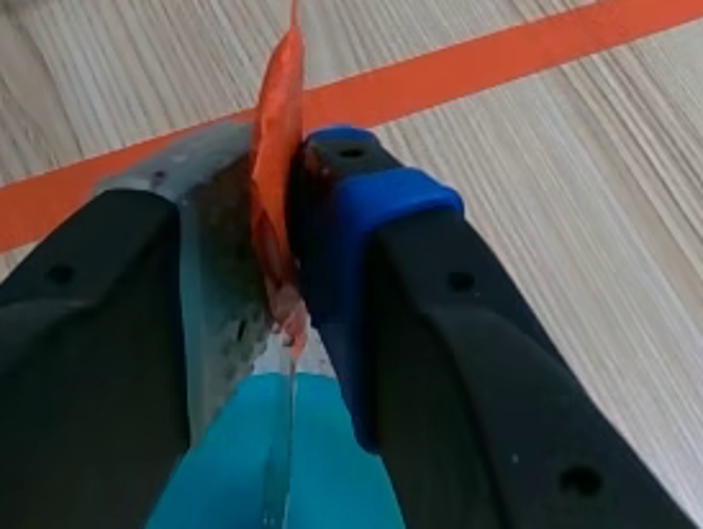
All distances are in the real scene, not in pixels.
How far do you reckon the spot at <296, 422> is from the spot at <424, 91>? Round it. ~13cm.
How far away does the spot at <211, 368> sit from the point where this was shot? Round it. ~12cm.
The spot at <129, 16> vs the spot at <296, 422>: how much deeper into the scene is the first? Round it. ~6cm.
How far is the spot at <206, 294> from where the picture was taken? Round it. ~11cm.
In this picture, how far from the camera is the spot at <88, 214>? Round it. ~10cm.
